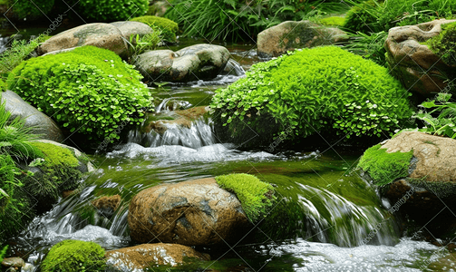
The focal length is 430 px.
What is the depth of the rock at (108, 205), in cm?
498.0
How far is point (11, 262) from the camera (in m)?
4.03
